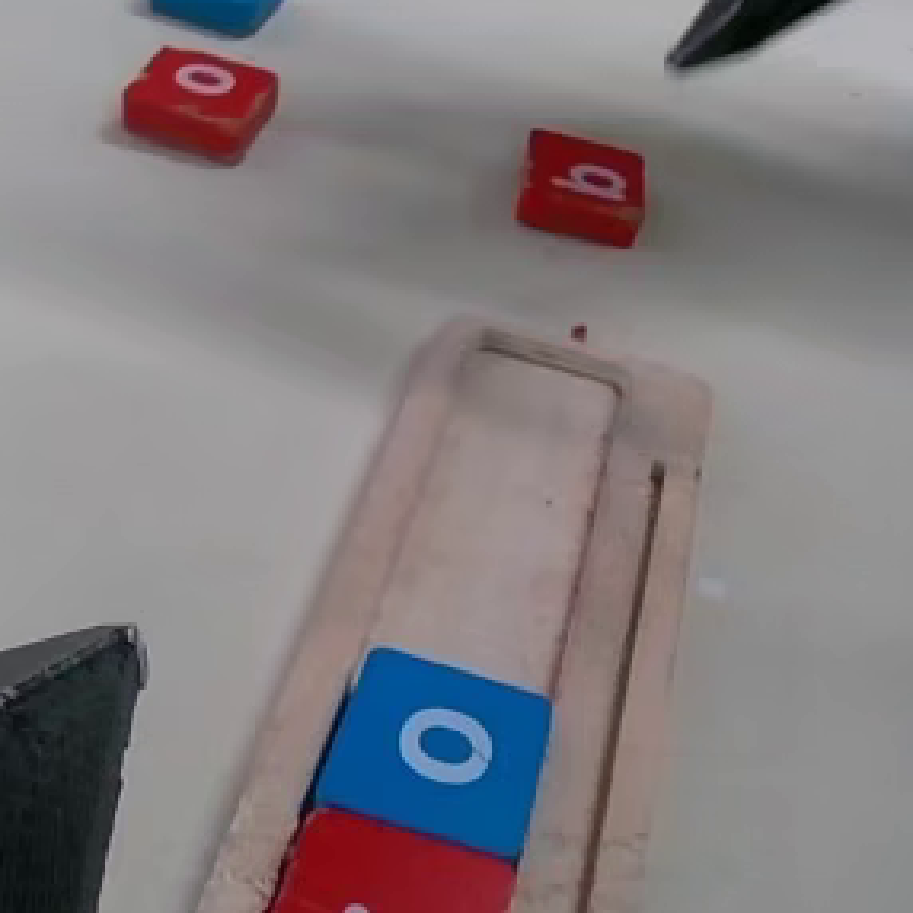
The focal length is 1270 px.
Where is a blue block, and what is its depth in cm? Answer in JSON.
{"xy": [435, 754], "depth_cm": 18.6}
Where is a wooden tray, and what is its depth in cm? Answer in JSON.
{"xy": [518, 531], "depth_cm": 22.7}
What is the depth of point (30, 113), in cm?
29.4
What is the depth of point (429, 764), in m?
0.185
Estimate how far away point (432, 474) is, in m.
0.233
